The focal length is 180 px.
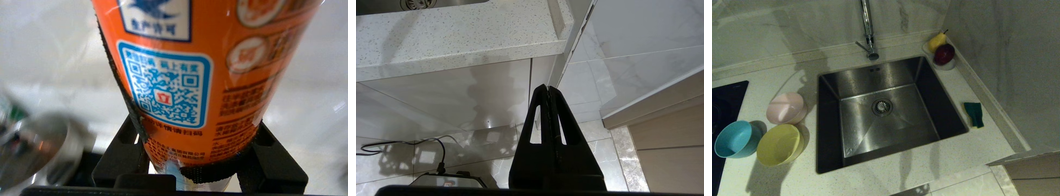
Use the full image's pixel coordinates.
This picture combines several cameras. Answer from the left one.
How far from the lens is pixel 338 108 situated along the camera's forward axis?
36.6 cm

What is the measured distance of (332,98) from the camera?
0.353 metres

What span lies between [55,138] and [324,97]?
0.743 m

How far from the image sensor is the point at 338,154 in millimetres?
457

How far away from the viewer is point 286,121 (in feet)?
1.395

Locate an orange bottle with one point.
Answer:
(195,81)

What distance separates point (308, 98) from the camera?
0.365 meters

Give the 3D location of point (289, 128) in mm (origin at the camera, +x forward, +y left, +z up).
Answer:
(437, -286, -70)

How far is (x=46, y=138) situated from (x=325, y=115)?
79.0cm

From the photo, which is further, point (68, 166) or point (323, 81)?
point (68, 166)

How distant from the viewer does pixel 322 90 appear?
34.2 centimetres

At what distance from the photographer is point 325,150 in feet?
1.499

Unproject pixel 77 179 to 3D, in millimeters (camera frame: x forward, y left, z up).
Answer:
(539, 297, -244)

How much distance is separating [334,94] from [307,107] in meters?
0.052

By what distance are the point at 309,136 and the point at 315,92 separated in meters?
0.155

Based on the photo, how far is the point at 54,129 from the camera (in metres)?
0.600

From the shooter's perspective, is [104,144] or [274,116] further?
[104,144]
